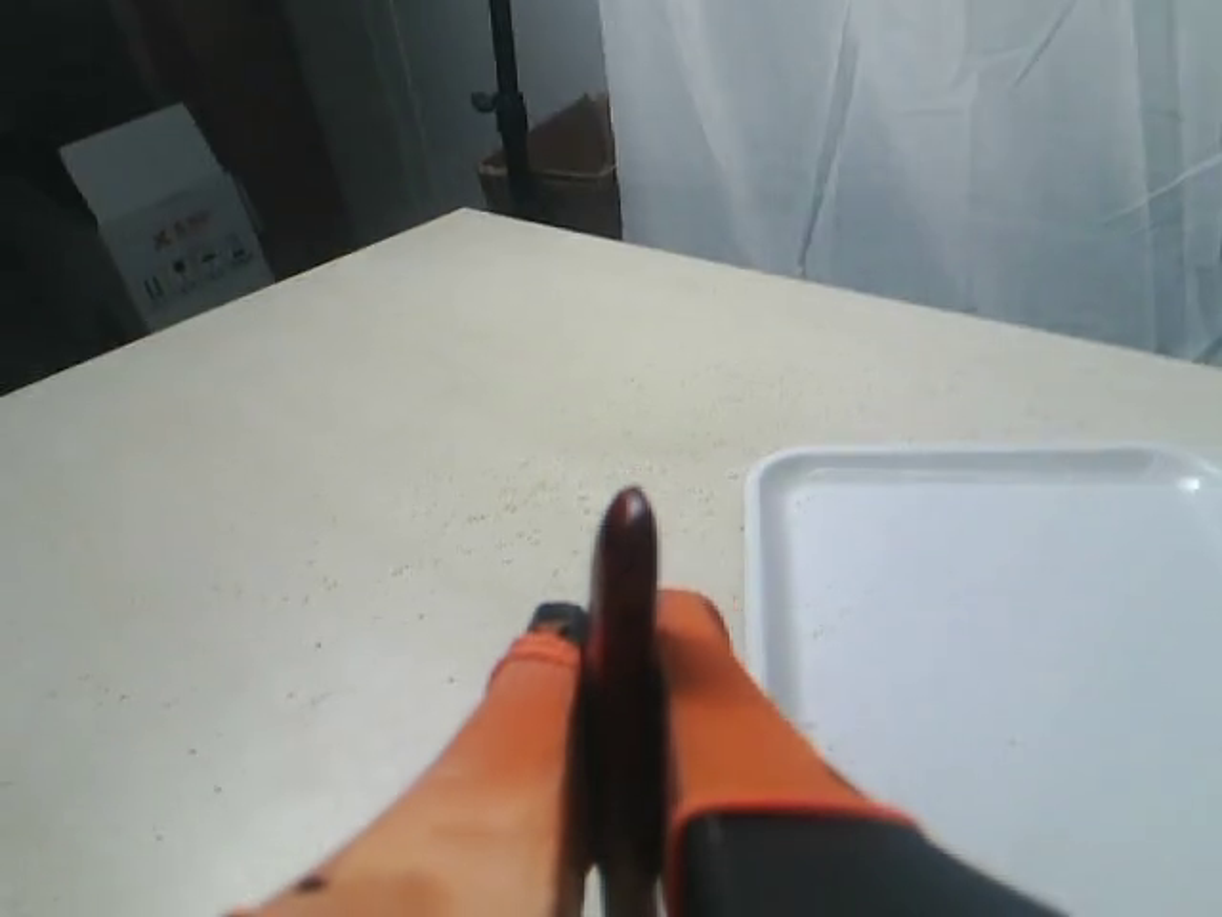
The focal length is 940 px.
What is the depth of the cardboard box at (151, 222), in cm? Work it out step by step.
Actual size ≈ 20.7 cm
Edge pixels: (105, 245), (236, 182)
Apparent size = √((236 - 105)² + (245 - 182)²) = 145 px
Depth = focal length · actual size / apparent size = 940 · 20.7 / 145 = 134.2 cm
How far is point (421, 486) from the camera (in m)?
0.462
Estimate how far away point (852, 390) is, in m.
0.493
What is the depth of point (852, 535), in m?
0.388
